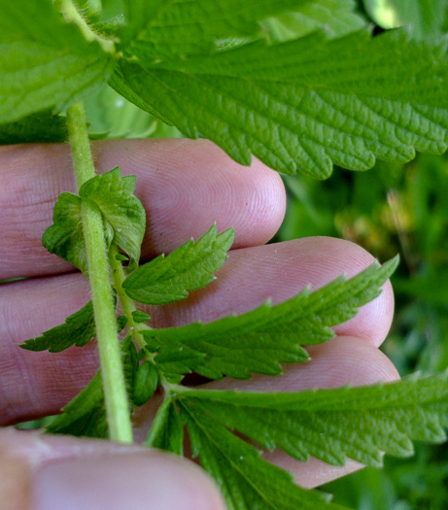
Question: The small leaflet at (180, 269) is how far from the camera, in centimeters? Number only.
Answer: 14.1

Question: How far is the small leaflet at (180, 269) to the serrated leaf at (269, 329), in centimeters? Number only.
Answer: 1.9

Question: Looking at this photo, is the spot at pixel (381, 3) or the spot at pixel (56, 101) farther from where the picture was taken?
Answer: spot at pixel (381, 3)

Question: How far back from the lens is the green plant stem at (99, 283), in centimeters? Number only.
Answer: 13.3

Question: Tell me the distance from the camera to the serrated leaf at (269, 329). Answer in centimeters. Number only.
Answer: 13.2

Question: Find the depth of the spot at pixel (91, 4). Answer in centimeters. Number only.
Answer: 14.2

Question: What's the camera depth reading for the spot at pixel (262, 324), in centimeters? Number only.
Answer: 13.1

